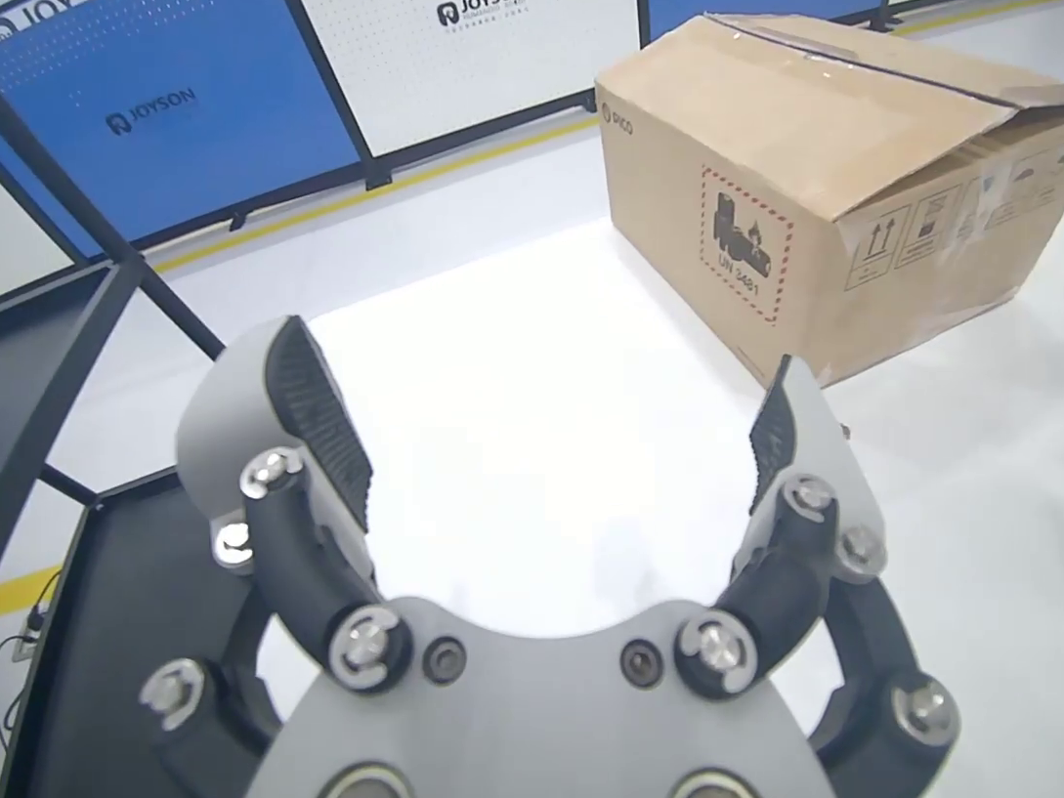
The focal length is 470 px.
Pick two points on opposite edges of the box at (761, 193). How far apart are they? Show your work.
Real span ≈ 36.4 cm
Edge pixels: (603, 153), (1035, 263)
Span in pixels = √((1035 − 603)² + (263 − 153)²) = 446 px
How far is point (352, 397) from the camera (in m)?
0.449
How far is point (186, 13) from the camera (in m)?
1.741
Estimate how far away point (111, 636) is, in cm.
57.0
